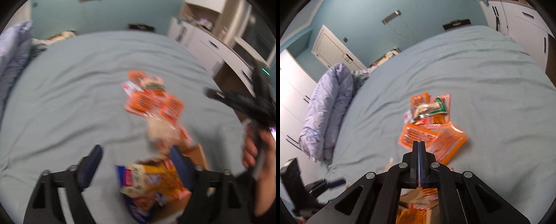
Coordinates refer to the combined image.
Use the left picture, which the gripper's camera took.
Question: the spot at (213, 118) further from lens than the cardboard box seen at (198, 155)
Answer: Yep

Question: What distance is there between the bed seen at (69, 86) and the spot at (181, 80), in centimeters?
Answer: 45.4

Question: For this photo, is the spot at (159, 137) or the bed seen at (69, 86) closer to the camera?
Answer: spot at (159, 137)

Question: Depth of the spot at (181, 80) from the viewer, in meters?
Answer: 0.421

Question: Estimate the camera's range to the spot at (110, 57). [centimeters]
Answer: 42.6

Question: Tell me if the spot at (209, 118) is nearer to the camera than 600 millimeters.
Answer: Yep

